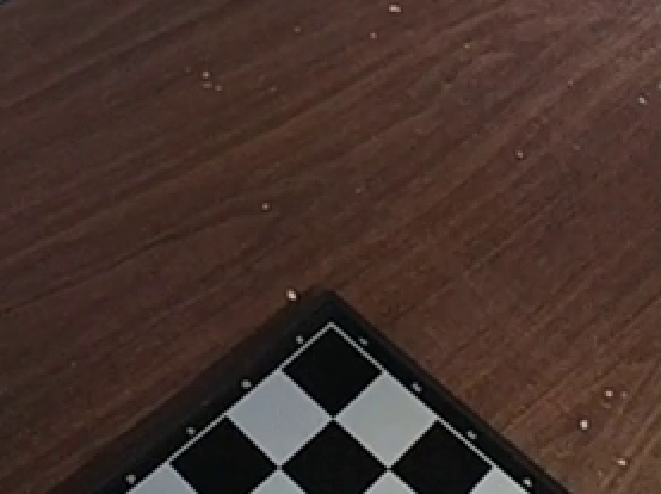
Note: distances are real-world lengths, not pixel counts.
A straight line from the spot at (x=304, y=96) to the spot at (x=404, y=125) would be 6.0 cm long.
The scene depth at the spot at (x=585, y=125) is 46.6 cm.
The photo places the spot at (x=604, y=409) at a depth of 36.4 cm.
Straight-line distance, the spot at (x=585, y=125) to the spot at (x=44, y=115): 31.9 cm.
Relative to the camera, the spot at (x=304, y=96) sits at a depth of 45.6 cm.
